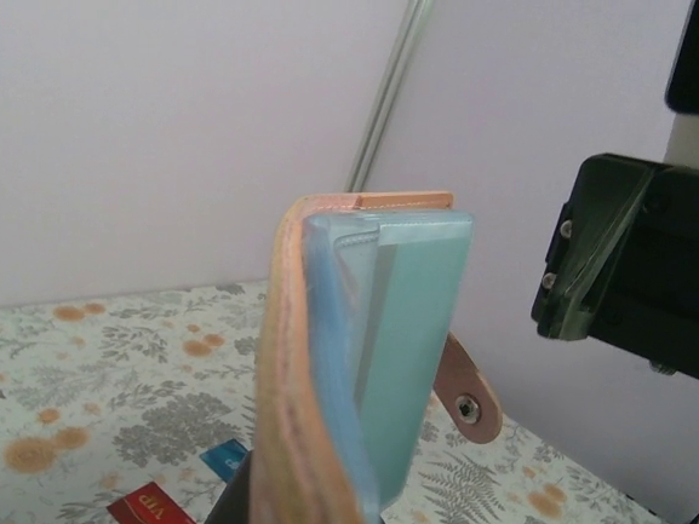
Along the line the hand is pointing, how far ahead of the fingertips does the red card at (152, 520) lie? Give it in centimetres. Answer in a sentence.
The fingertips would draw level with the red card at (152, 520) after a forward move of 25.7 centimetres.
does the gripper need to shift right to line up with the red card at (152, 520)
No
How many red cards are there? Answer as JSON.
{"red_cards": 1}
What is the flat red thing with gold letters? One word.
Card
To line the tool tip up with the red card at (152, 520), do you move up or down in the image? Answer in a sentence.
As shown by the wrist cam, the gripper reaches the red card at (152, 520) in aim by moving down.
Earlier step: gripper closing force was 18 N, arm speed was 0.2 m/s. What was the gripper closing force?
The gripper closing force was 18 N.
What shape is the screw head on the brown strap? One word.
Round
